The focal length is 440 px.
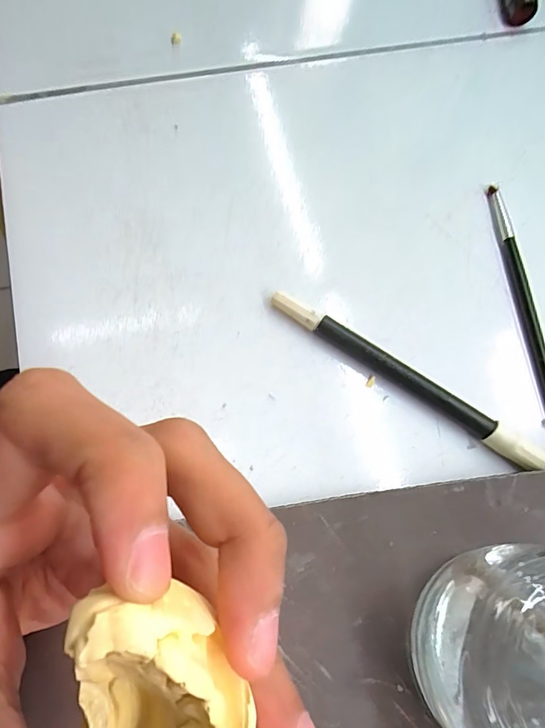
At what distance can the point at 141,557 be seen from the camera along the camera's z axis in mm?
59

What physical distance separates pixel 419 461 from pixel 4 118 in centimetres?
27.7

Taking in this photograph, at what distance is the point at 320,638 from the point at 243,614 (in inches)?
4.17

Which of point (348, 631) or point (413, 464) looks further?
point (413, 464)

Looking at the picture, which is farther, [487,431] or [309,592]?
[487,431]

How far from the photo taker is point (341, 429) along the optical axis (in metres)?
0.19

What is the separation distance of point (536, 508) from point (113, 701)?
0.17m

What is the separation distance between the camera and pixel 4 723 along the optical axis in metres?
0.08

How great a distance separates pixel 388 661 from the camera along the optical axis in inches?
6.10

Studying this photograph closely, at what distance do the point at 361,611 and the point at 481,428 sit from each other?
0.294 feet

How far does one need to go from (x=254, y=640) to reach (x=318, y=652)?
10.5cm

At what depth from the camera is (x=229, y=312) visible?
20.2 cm

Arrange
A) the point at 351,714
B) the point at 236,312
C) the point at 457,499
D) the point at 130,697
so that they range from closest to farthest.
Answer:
the point at 130,697 → the point at 351,714 → the point at 457,499 → the point at 236,312

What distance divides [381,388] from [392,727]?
12.9 cm

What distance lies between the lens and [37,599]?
12.3 cm

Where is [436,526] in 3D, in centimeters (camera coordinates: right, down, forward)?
(6.3, 6.7, 17.5)

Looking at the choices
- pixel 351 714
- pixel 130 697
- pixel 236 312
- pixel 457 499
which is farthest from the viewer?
pixel 236 312

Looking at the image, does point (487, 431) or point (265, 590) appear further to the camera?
point (487, 431)

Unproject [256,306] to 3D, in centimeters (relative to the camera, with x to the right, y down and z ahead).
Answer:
(-0.9, -2.3, 20.6)

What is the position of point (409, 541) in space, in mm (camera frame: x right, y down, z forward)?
(53, 72, 172)

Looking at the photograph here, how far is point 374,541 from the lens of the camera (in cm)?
17.0

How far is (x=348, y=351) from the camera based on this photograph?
199 mm

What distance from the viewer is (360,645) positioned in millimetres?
156
